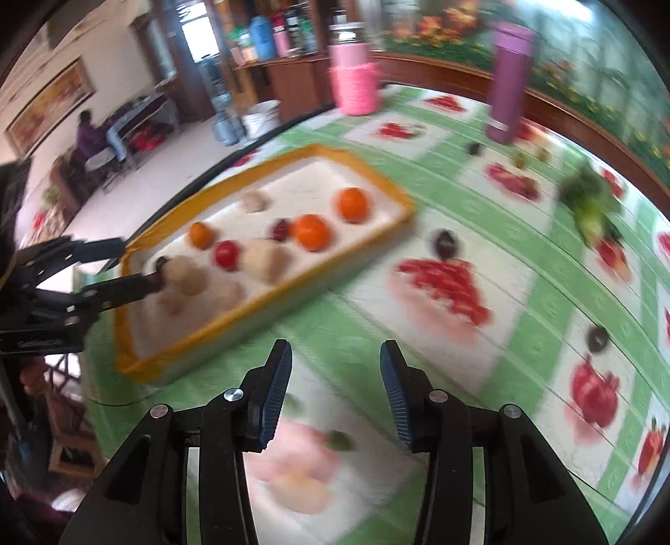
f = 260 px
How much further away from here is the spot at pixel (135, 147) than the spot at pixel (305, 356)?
around 2518 millimetres

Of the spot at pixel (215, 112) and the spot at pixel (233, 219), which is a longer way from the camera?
the spot at pixel (215, 112)

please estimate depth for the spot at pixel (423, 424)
around 66 millimetres

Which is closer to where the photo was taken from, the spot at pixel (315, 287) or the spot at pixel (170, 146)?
the spot at pixel (315, 287)

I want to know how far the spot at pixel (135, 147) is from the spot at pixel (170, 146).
around 1036 millimetres

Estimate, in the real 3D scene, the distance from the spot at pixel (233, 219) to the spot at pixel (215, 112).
around 3898 millimetres

